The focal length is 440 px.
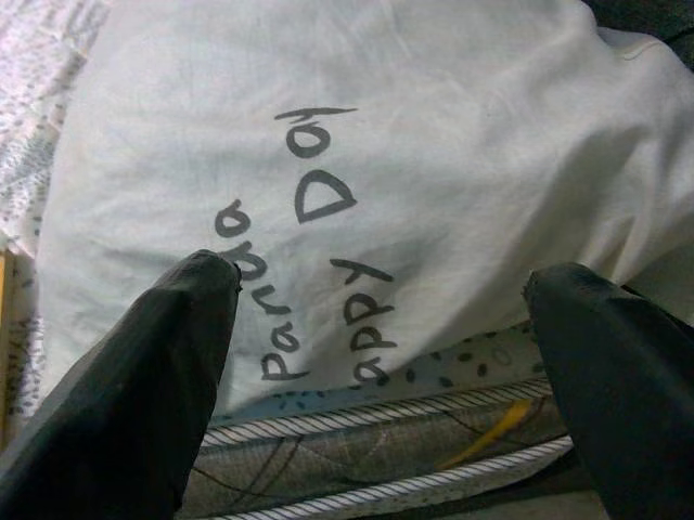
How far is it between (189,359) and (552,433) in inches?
11.39

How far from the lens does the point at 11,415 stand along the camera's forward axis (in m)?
0.252

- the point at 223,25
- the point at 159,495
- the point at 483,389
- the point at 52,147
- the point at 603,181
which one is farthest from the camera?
the point at 52,147

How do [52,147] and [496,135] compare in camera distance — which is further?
[52,147]

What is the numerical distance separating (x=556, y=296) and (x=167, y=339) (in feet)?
0.242

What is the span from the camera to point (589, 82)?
17.2 centimetres

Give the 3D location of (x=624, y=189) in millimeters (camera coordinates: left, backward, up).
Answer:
(-97, -156, 24)

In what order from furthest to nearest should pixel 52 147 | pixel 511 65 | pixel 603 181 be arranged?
1. pixel 52 147
2. pixel 511 65
3. pixel 603 181

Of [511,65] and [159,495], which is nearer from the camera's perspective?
[159,495]

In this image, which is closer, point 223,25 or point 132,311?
point 132,311

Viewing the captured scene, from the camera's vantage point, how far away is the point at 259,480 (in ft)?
0.825

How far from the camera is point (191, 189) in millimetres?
188

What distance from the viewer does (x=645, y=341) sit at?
0.066 m

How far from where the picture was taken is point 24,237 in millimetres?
337

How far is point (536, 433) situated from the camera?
28.6cm

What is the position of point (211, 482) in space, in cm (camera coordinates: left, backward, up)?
(7.8, -24.7, -12.6)

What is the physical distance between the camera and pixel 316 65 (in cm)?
19.4

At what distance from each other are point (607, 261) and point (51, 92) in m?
0.536

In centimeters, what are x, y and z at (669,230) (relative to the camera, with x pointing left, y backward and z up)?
(-11.7, -16.3, 1.0)

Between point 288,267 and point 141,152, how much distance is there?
91mm

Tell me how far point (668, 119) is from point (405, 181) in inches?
3.78

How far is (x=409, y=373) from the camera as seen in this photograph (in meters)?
0.267

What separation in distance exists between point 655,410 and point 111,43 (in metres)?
0.295
